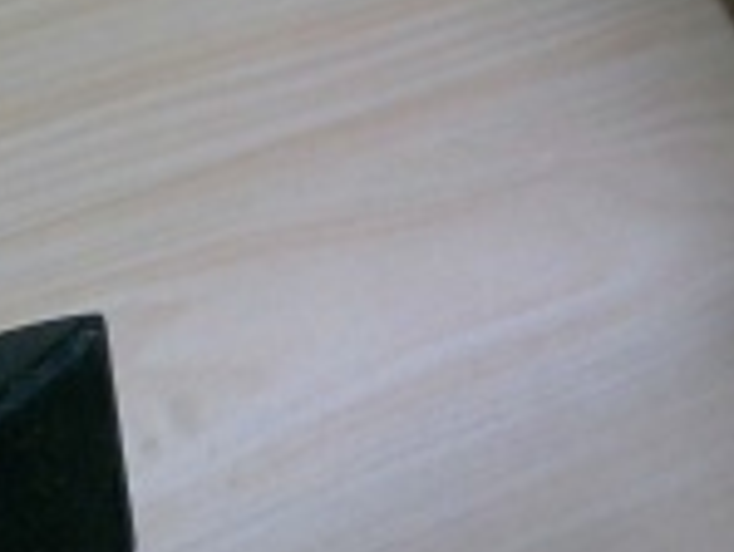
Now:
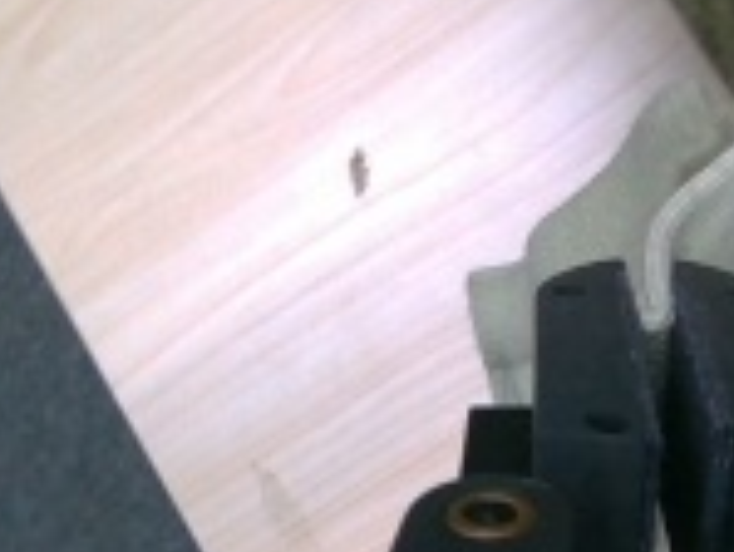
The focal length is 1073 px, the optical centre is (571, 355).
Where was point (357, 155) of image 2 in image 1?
out of view
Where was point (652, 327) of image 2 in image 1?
out of view
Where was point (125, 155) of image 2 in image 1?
out of view
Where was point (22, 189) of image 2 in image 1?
out of view
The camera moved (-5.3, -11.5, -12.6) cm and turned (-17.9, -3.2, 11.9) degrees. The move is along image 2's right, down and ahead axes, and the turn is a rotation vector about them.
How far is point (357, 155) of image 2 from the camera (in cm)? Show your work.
Same point in image 1: out of view, so can't triangulate
Depth by eye ≈ 36.0 cm
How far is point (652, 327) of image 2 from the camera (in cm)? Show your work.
Same point in image 1: out of view, so can't triangulate
Depth by eye ≈ 11.8 cm
